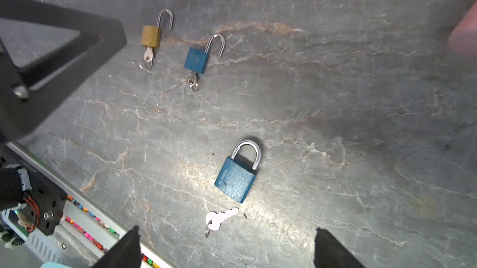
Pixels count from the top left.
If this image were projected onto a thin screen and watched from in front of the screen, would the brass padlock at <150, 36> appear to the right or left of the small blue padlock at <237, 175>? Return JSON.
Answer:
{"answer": "left"}
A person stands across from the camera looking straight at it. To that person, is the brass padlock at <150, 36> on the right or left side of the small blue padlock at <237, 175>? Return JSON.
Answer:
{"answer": "right"}
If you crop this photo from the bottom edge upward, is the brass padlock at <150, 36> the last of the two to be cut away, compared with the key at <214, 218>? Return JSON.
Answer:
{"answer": "yes"}
